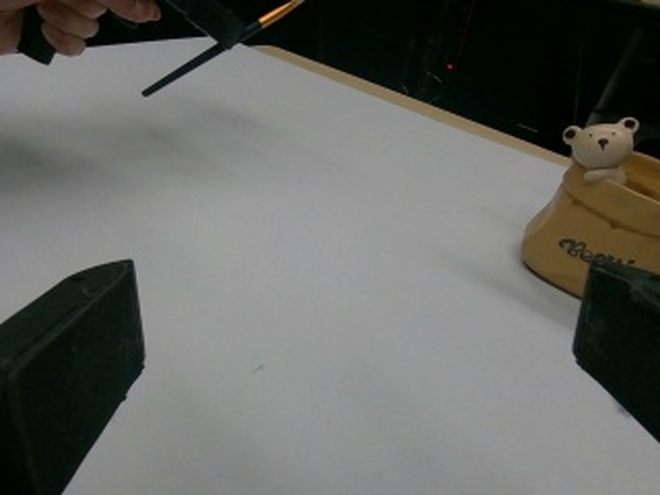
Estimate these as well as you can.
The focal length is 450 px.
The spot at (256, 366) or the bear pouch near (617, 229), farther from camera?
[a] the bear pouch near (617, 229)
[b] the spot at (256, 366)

a

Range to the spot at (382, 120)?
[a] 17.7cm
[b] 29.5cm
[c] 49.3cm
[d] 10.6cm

c

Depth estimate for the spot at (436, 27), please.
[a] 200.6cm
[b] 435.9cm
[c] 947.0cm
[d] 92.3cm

a

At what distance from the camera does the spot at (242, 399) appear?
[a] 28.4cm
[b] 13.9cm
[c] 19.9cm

c

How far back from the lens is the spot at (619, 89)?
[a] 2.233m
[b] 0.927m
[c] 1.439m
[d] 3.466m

c

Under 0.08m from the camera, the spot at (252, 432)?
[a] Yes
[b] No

b

